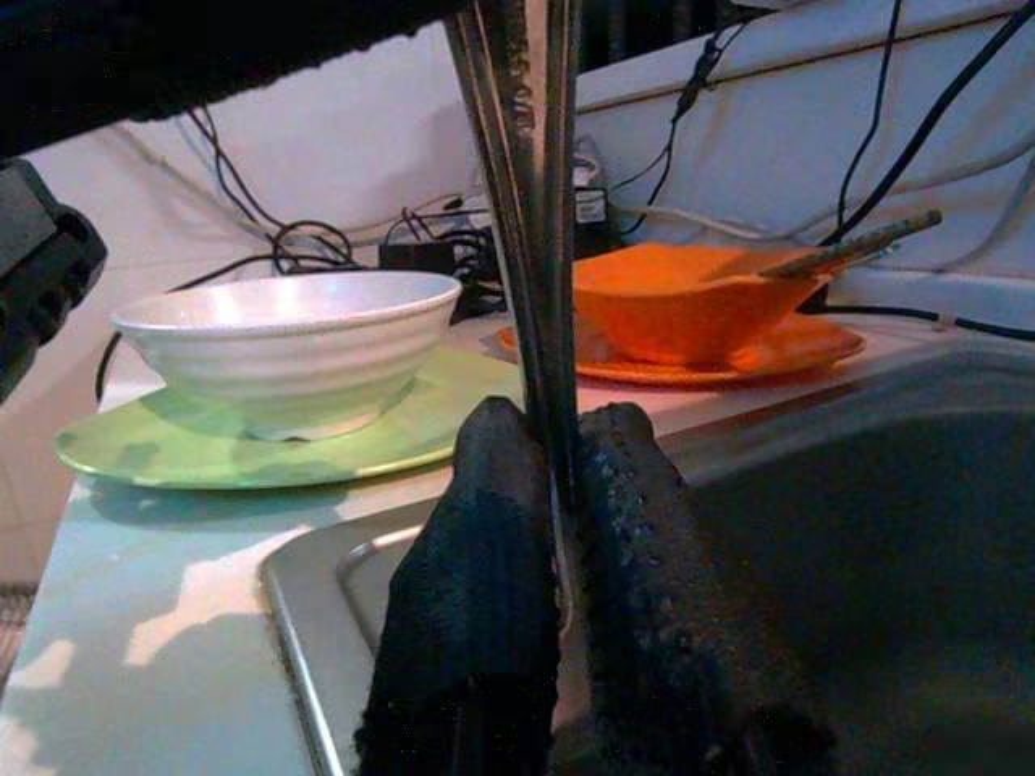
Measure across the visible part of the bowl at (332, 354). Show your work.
Actual size ≈ 12.1 cm
Endpoints: (155, 370), (432, 346)
Apparent size = sqrt((432 - 155)^2 + (370 - 346)^2) = 278 px
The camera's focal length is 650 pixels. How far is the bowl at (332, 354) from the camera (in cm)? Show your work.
Depth = focal length * actual size / apparent size = 650 * 12.1 / 278 = 28.3 cm
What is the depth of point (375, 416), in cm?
33.4
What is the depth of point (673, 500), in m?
0.073
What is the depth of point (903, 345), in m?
0.420
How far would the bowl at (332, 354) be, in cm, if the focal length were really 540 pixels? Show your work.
Depth = focal length * actual size / apparent size = 540 * 12.1 / 278 = 23.5 cm
